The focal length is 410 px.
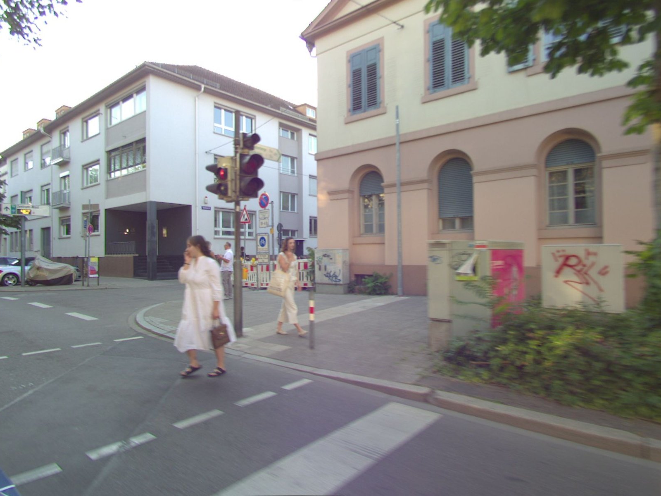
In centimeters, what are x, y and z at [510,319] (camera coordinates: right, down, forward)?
(200, 78, 476)

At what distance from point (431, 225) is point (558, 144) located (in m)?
3.49

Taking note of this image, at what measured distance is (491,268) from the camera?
5415mm

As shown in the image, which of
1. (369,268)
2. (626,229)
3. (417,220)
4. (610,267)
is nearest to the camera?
(610,267)

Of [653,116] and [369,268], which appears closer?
[653,116]

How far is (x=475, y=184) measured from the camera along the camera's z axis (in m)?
11.1

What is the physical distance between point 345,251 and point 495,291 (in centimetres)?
814

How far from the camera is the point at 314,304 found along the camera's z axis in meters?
6.15

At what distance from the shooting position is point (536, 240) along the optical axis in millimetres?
10090

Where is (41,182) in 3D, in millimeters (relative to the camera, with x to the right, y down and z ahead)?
(-23116, -5108, 31286)

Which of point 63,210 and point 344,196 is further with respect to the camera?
point 63,210

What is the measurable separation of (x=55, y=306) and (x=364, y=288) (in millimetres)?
9611

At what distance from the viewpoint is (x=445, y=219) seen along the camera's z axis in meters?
11.8

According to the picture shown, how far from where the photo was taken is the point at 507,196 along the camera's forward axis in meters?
10.5

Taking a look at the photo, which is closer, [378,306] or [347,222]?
[378,306]

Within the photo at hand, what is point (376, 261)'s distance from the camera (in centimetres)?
1293

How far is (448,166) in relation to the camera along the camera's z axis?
38.5ft

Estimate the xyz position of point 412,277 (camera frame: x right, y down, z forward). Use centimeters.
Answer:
(230, 81, 1185)

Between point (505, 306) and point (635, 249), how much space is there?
602 centimetres

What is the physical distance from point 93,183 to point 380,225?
21553 millimetres

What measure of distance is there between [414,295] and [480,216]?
2732 mm

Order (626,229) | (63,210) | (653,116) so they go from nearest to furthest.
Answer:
1. (653,116)
2. (626,229)
3. (63,210)

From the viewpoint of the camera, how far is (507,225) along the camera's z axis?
1046 cm
